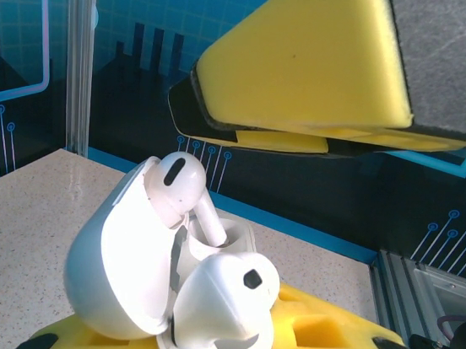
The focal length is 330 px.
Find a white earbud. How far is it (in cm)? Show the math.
Location: (222, 303)
Edge pixels: (221, 339), (224, 253)
Size in the image = √((224 − 221)² + (339 − 253)²) = 86 px
Actual size ≈ 1.6 cm
Depth = focal length × actual size ÷ size in the image = 330 × 1.6 ÷ 86 = 6.1 cm
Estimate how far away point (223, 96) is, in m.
0.070
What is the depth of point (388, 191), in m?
0.628
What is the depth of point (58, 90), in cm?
69.9
